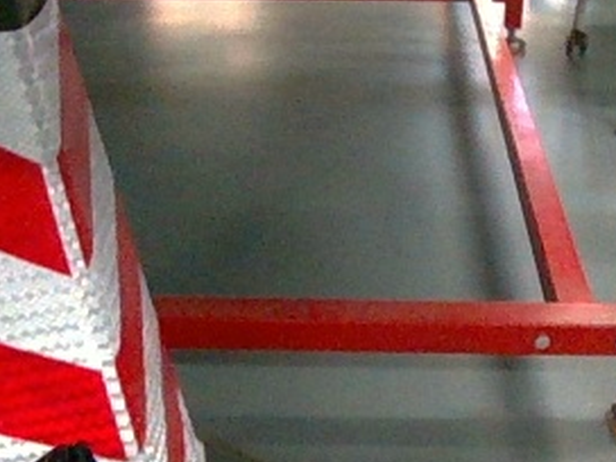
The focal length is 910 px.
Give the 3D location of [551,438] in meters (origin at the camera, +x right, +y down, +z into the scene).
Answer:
(0.254, 0.217, 0.922)

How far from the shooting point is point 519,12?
2.017 meters

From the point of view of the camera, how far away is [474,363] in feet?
3.411

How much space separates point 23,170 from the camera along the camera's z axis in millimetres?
498

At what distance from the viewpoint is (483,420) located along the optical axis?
3.114ft

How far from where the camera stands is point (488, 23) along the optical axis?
1764mm

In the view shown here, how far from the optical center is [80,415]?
553mm

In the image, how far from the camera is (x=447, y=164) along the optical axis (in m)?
1.533

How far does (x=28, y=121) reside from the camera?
0.492 meters

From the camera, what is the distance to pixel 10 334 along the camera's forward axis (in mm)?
527
